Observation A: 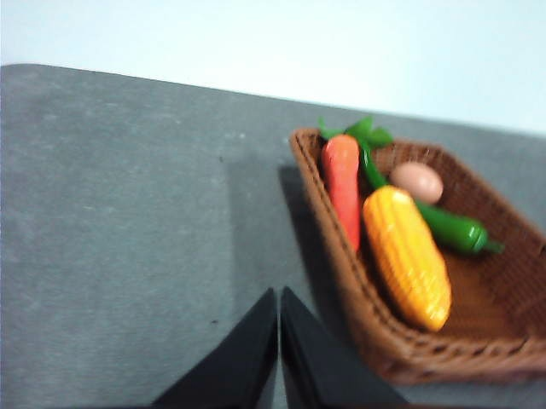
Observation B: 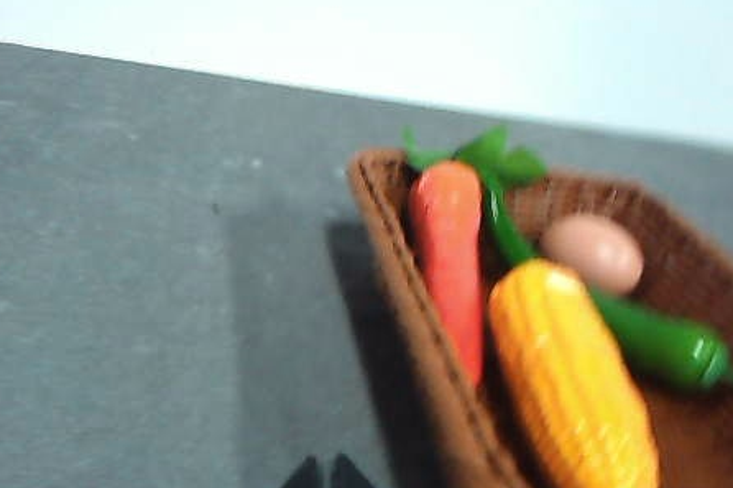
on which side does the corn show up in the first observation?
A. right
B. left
A
